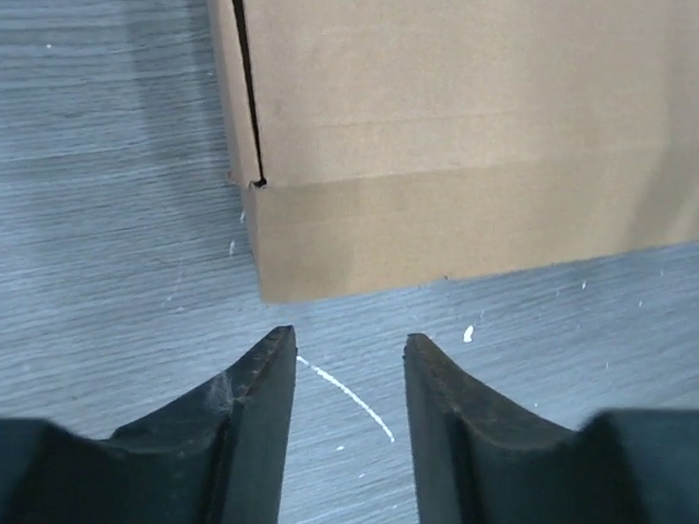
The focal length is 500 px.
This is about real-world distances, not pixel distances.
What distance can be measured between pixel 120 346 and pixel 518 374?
0.705ft

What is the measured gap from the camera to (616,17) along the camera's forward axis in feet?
0.613

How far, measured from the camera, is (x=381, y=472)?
272 millimetres

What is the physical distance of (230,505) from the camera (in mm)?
71

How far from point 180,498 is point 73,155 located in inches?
7.14

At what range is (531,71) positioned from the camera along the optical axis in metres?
0.181

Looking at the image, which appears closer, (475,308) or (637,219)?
(637,219)

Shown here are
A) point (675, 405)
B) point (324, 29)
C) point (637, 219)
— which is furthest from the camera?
point (675, 405)

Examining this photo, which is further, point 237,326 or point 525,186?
point 237,326

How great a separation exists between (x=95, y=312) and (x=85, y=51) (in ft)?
0.341

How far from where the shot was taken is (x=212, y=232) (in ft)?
0.714

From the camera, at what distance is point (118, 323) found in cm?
21.3

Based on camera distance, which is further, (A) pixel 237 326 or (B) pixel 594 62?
(A) pixel 237 326

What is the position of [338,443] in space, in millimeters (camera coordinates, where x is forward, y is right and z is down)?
(260, -6, 97)

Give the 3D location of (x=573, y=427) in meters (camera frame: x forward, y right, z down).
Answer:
(0.312, 0.144, 0.107)

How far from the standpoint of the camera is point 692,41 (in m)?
0.200

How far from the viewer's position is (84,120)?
0.635ft

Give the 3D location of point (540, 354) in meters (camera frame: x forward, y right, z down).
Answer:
(0.290, 0.113, 0.055)

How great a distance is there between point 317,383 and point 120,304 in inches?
3.93

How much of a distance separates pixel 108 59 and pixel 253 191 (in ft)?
0.287

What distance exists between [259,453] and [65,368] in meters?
0.157

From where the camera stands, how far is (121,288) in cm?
21.0

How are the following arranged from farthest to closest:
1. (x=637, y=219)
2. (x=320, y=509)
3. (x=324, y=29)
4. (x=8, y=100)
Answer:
(x=320, y=509) > (x=637, y=219) > (x=8, y=100) > (x=324, y=29)
